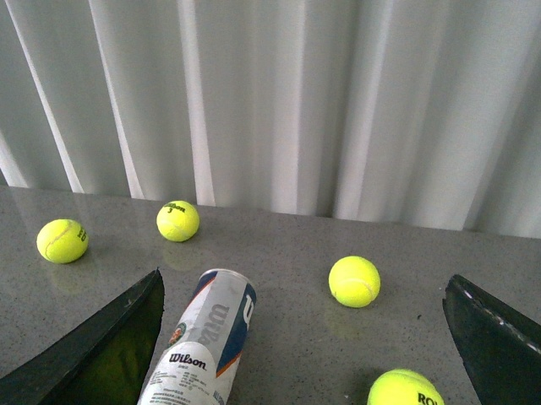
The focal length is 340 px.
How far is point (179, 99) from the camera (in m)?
0.60
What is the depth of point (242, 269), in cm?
52.8
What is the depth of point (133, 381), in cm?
8.4
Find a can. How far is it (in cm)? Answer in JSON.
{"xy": [194, 373], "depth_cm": 28.7}
